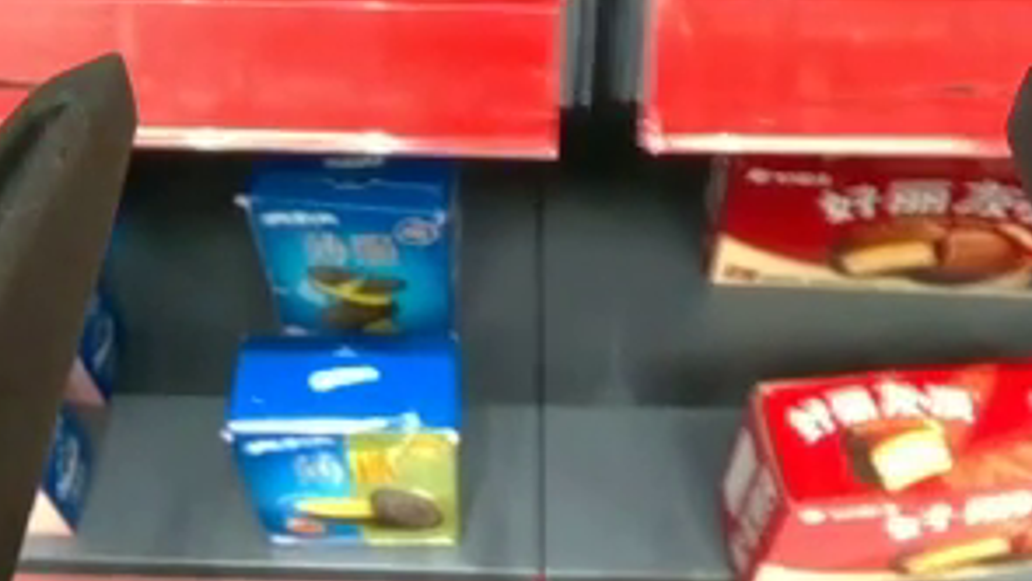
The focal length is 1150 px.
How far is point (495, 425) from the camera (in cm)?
60.3
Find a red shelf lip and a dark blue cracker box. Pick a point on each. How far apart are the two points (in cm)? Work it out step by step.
Red shelf lip: at (848, 64), depth ≈ 24.0 cm
Dark blue cracker box: at (351, 218), depth ≈ 54.5 cm
Difference in the image plane ≈ 15.4 cm
Depth difference = 54.5 - 24.0 = 30.5 cm
Straight-line distance = sqrt(difference in the image plane^2 + depth difference^2) = sqrt(15.4^2 + 30.5^2) = 34.2 cm
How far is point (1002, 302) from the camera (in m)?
0.644
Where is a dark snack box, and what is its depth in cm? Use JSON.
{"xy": [911, 477], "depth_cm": 47.6}
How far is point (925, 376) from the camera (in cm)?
49.7
